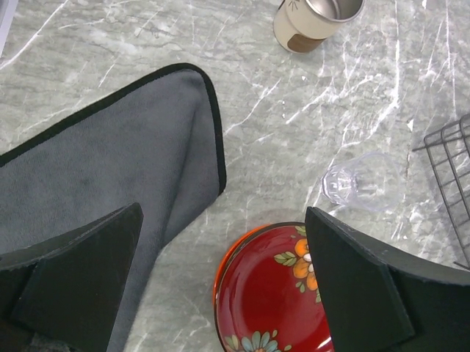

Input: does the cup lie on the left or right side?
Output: right
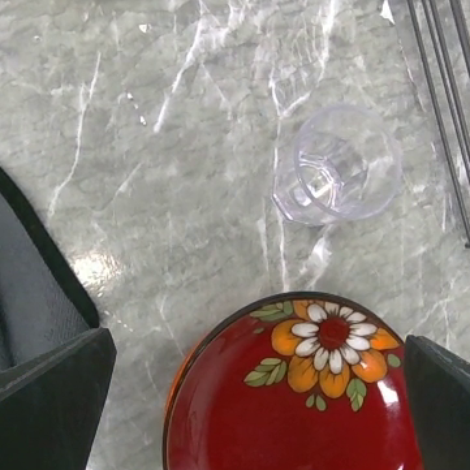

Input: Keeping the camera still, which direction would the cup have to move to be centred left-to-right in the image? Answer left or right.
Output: left
